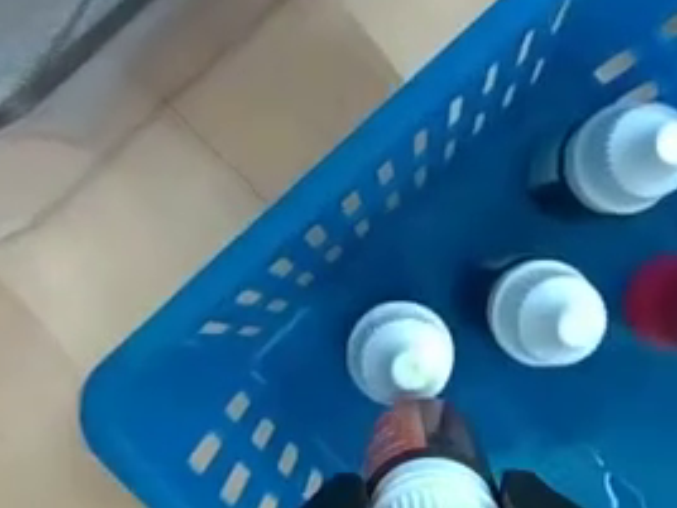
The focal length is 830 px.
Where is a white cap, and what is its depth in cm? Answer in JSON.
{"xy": [544, 304], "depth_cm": 13.7}
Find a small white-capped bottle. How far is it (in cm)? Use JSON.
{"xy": [400, 344], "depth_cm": 14.6}
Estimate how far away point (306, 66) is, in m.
0.164
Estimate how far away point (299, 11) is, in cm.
16.2
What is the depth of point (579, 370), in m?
0.172
